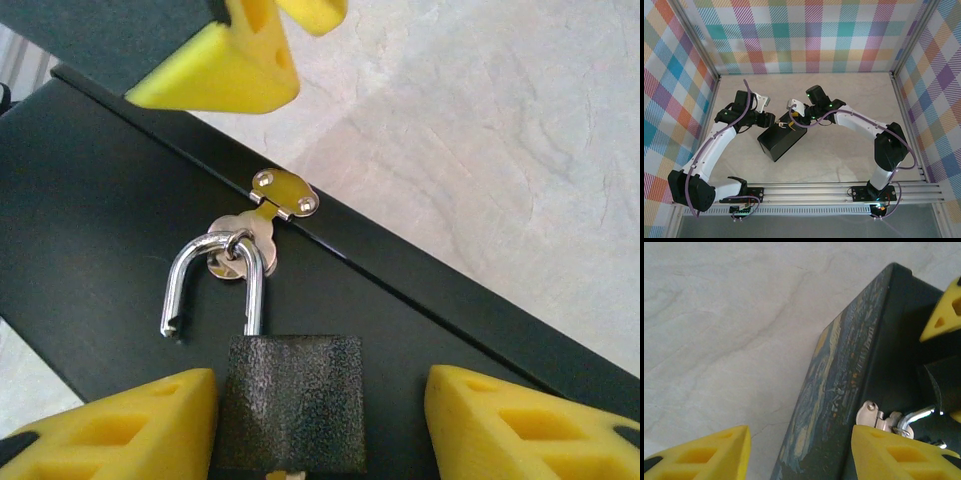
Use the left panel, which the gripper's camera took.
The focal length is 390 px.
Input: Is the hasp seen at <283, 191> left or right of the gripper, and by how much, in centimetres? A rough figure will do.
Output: About 1 cm to the left, I think.
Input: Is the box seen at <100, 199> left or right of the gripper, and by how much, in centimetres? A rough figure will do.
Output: About 7 cm to the left, I think.
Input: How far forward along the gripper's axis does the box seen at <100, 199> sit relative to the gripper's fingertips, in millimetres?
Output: Something like 50 mm.
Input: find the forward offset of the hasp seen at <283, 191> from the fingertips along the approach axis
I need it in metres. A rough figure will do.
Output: That'd be 0.04 m.
